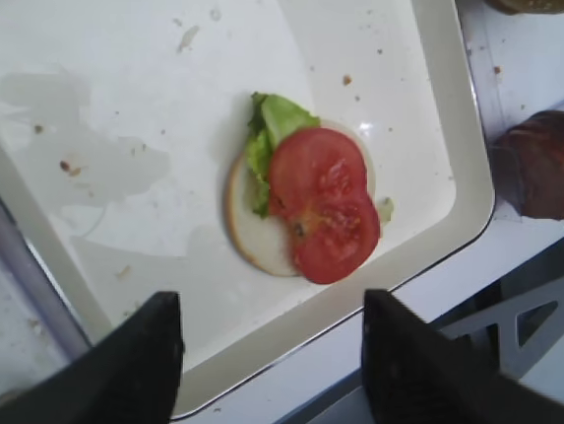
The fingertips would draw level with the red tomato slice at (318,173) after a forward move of 5 in.
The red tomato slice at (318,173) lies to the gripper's right.
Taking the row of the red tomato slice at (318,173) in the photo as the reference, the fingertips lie below it.
